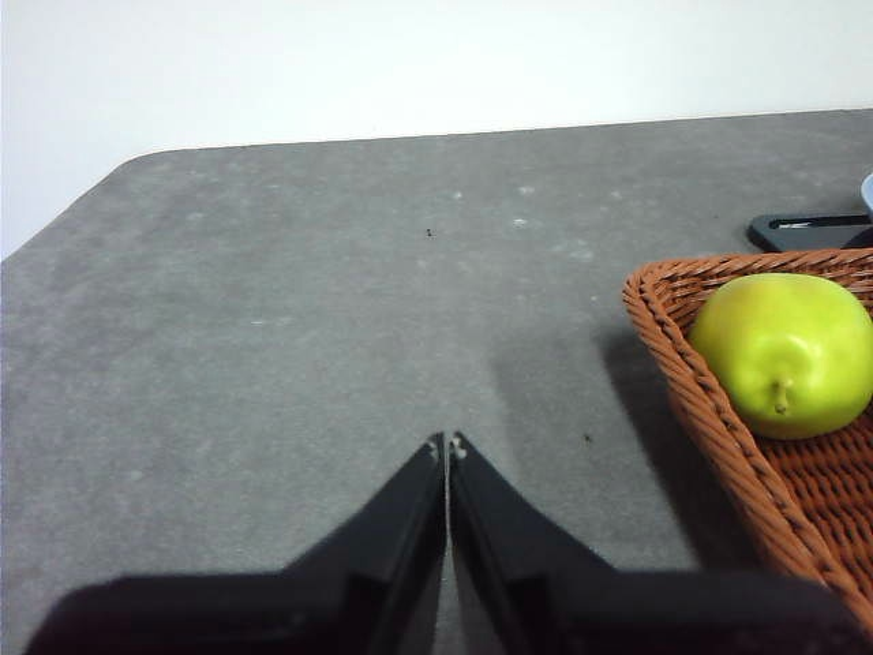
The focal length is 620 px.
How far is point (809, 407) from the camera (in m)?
0.233
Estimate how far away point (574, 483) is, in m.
0.279
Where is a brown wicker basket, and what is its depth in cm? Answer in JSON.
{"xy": [780, 497], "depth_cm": 19.1}
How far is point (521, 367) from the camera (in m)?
0.352
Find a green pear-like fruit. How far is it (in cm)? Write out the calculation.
Pixel: (783, 340)
Opposite edges: (780, 273), (780, 438)
Size in pixels = 438 - 273 = 165 px
Actual size: about 6.8 cm
Distance from the camera = focal length * actual size / size in pixels = 620 * 6.8 / 165 = 25.6 cm
